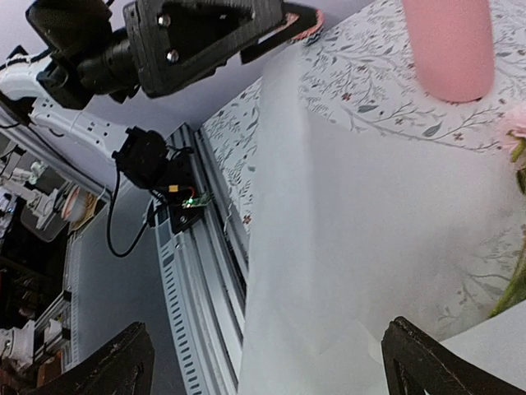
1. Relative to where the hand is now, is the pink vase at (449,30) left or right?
The pink vase at (449,30)? right.
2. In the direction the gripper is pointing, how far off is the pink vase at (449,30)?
The pink vase at (449,30) is 21.5 centimeters ahead.
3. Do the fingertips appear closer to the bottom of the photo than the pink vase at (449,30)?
Yes.
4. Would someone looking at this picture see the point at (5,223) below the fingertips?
No.
